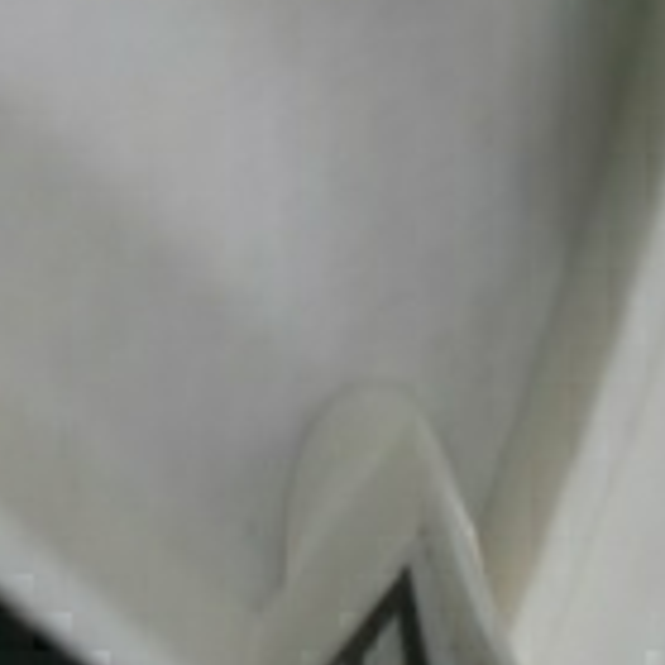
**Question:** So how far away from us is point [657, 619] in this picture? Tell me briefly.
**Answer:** Depth: 4.8 in.

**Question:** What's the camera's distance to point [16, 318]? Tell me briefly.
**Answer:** Around 5.4 in.

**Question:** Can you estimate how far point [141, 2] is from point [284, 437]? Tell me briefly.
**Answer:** About 1.9 in apart.

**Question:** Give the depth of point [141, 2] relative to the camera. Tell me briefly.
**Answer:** 5.2 in, roughly.

